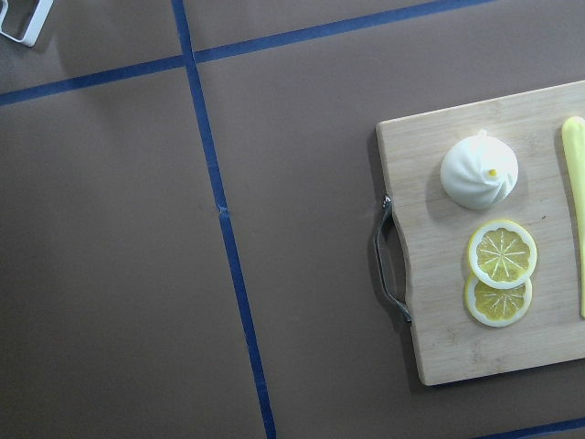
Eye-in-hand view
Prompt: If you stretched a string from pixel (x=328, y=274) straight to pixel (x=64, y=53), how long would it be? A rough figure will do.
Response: Approx. 0.30 m

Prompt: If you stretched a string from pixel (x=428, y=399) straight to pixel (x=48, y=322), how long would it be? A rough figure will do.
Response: Approx. 0.36 m

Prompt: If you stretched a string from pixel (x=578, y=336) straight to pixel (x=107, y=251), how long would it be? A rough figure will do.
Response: Approx. 0.43 m

